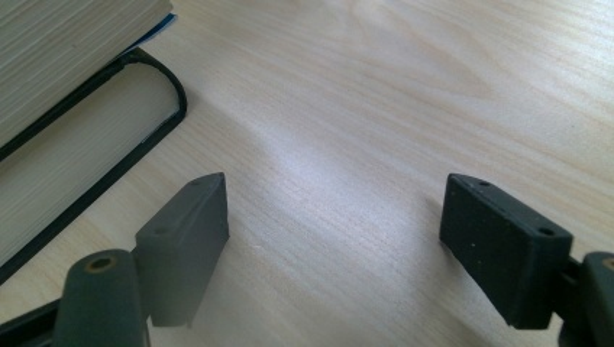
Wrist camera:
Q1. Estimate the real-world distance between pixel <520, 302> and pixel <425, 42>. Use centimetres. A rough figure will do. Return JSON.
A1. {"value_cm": 11}

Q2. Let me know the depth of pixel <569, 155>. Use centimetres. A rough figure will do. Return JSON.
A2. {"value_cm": 12}

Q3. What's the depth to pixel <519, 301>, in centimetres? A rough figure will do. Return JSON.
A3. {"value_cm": 6}

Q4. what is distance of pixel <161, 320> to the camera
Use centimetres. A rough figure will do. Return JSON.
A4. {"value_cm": 7}

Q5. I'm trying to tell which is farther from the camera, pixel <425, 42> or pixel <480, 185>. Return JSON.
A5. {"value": "pixel <425, 42>"}

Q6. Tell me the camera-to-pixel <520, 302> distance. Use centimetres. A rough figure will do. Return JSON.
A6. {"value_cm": 6}

